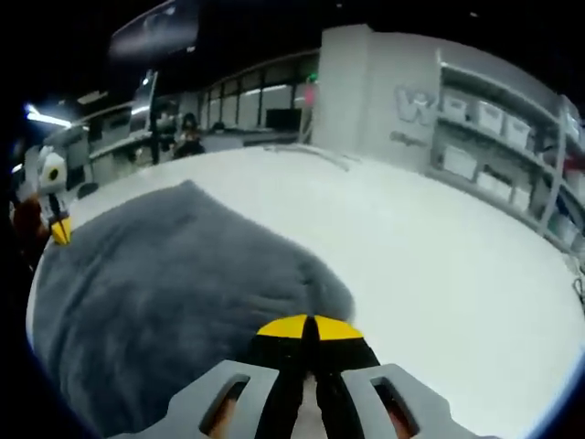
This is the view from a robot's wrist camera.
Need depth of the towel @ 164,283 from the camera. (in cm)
Around 12 centimetres
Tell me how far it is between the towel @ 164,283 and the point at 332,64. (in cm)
Around 299 centimetres
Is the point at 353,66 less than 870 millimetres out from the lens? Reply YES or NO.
NO
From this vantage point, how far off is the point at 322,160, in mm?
Around 660 millimetres
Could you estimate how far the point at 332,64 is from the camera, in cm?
Around 196 centimetres
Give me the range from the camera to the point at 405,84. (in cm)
Around 170 centimetres
